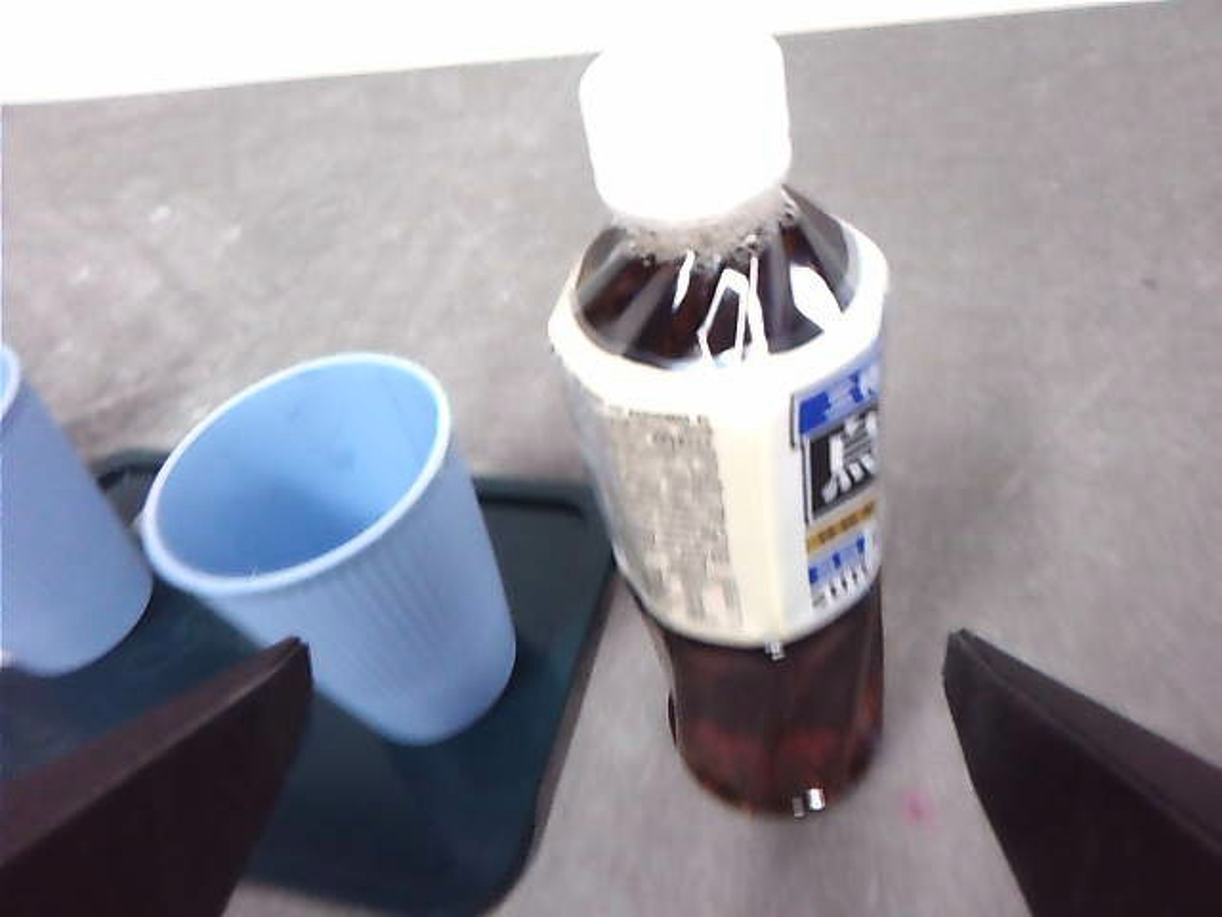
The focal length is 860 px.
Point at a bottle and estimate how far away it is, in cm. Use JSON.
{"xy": [736, 440], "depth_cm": 14.5}
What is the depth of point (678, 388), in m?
0.14
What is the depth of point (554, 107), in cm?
58.3
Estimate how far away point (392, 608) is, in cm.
22.7
